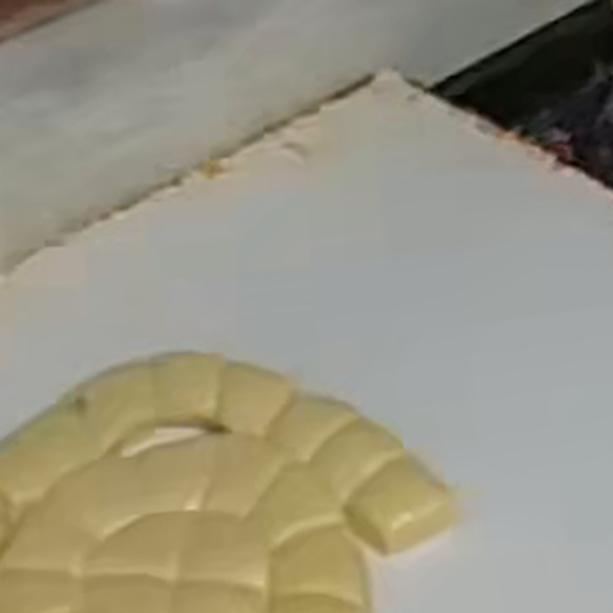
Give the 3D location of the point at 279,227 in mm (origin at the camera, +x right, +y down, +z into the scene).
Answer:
(-19, -55, 1042)

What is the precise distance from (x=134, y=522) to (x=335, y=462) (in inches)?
4.54

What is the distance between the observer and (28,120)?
0.97m

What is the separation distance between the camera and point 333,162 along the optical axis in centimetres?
108.0

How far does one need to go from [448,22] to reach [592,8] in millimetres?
188

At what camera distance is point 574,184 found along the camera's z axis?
1.05 meters

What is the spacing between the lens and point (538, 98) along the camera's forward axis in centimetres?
132.0

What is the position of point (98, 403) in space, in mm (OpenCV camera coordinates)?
(-120, 56, 859)

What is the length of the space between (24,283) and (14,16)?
0.578ft

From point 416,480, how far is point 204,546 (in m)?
0.12

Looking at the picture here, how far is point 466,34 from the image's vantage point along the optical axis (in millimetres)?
1229

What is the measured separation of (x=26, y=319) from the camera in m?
0.99

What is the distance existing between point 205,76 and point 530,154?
0.24 m

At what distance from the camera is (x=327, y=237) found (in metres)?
1.04

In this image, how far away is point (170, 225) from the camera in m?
1.03

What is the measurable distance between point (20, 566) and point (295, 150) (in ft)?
1.43

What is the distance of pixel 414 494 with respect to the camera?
79.9cm

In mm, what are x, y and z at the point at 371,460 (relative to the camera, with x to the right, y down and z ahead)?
(36, 86, 814)

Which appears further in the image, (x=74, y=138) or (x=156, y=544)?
(x=74, y=138)
